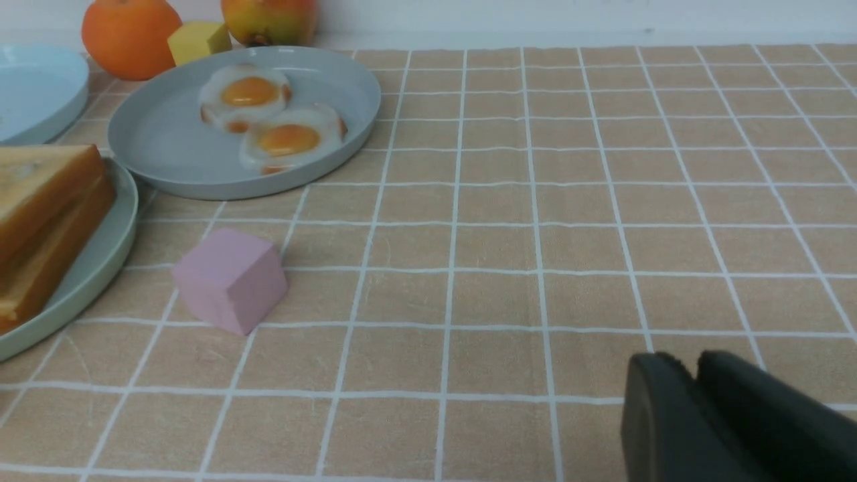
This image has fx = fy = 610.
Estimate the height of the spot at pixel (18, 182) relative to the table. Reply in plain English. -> Its height is 4.6 cm.
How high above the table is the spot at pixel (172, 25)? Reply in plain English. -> Its height is 3.9 cm.
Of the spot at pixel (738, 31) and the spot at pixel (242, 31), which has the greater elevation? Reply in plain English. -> The spot at pixel (242, 31) is higher.
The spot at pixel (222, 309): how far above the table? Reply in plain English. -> Its height is 1.7 cm.
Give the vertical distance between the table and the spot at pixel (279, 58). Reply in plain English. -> It's 1.6 cm up.
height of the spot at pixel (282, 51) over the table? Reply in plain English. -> Its height is 2.0 cm.
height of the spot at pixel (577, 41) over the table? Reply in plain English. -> It's 0.0 cm up.
